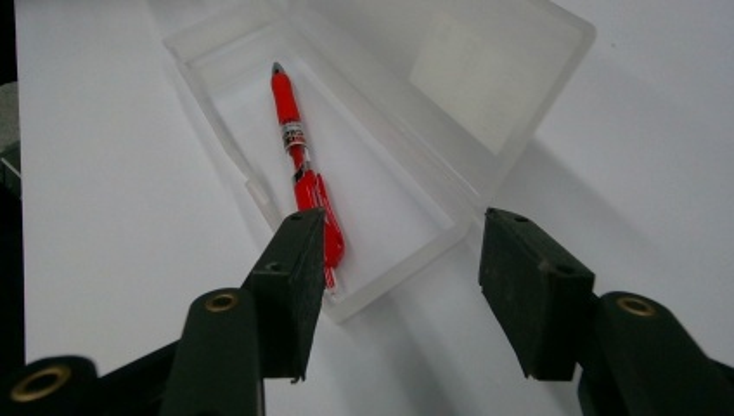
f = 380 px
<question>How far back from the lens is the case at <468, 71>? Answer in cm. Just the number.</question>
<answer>14.2</answer>
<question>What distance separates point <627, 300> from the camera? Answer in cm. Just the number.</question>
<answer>6.7</answer>
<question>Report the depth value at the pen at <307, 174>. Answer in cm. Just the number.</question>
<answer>18.1</answer>
